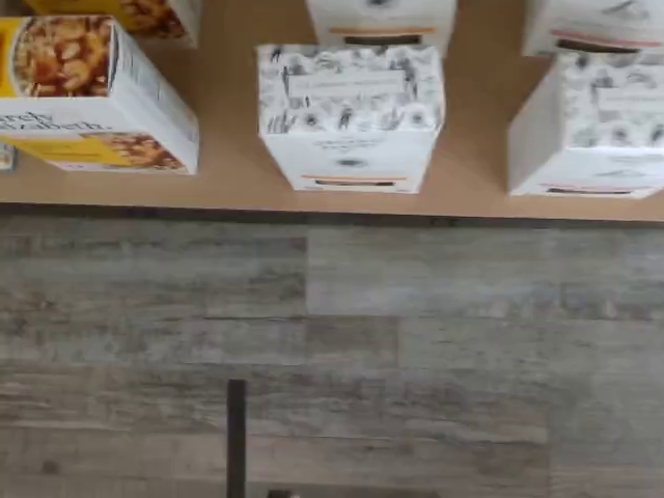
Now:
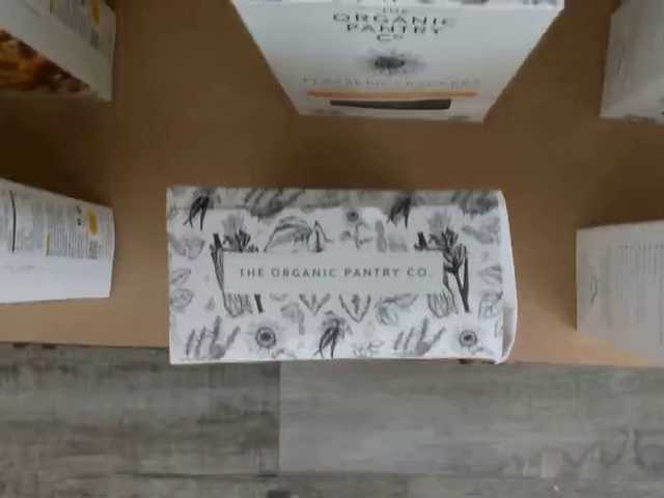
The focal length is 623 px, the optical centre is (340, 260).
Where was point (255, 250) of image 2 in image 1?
[306, 74]
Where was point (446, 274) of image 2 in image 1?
[405, 82]
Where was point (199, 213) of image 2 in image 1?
[276, 56]
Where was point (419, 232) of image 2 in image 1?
[391, 61]
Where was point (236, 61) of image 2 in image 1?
[281, 21]
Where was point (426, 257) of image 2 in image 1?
[395, 73]
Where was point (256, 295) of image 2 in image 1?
[306, 97]
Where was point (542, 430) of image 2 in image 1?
[493, 283]
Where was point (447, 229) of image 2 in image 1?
[406, 58]
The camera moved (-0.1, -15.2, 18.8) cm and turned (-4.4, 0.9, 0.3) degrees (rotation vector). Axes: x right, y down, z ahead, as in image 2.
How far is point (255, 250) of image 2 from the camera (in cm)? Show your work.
Same point in image 1: (306, 74)
Lens distortion: small
Corrected for the turn = (306, 74) rotated by (4.4, -0.9, -0.3) degrees = (294, 21)
Disparity in y = 21 − 250 = -229 px
Pixels from centre = 21 − 260 = -239 px
Depth = (focal length × move down − pixels from centre × move ahead) / disparity = (623 × (-15.2) − (-239) × 18.8) / (-229) = (-9469.6 − (-4493.2)) / (-229) = -4976.4 / (-229) = 21.7 cm
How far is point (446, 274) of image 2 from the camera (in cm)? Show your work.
Same point in image 1: (405, 82)
Lens distortion: small
Corrected for the turn = (405, 82) rotated by (4.4, -0.9, -0.3) degrees = (396, 29)
Disparity in y = 29 − 274 = -245 px
Pixels from centre = 29 − 260 = -231 px
Depth = (focal length × move down − pixels from centre × move ahead) / disparity = (623 × (-15.2) − (-231) × 18.8) / (-245) = (-9469.6 − (-4342.8)) / (-245) = -5126.8 / (-245) = 20.9 cm
